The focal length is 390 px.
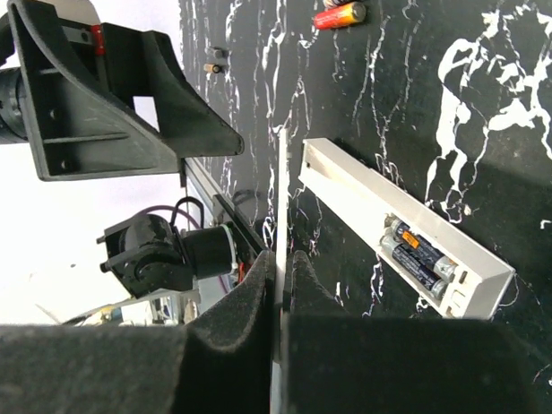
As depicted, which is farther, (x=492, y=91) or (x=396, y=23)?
(x=396, y=23)

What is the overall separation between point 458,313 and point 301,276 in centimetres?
8.3

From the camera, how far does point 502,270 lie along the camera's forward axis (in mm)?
149

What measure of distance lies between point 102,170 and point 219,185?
0.308 metres

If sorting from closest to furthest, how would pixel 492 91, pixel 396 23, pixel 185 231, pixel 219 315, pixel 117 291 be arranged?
1. pixel 219 315
2. pixel 492 91
3. pixel 396 23
4. pixel 117 291
5. pixel 185 231

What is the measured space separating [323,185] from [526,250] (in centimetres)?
12.1

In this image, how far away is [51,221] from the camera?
70.9 cm

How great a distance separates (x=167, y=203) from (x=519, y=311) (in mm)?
707

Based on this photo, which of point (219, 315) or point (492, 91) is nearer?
point (219, 315)

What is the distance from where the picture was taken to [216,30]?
46.7 centimetres

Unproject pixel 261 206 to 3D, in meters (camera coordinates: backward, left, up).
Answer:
(-0.413, 0.015, 0.000)

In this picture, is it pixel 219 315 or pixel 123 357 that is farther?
pixel 219 315

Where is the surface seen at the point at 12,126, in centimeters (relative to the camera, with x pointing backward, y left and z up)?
(-28.7, 18.5, 5.7)

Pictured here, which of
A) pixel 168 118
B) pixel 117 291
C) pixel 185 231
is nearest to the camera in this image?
pixel 168 118

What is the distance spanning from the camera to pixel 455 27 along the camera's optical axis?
16.5 centimetres

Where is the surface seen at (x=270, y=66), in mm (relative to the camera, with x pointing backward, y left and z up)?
(-345, 5, 124)

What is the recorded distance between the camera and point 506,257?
156mm

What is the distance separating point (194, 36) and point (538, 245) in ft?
1.760

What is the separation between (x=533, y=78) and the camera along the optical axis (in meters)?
0.136

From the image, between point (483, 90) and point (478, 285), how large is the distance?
80 millimetres

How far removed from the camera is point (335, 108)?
259mm

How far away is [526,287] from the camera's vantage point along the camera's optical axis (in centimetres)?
15.0

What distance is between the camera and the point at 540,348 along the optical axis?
147 mm
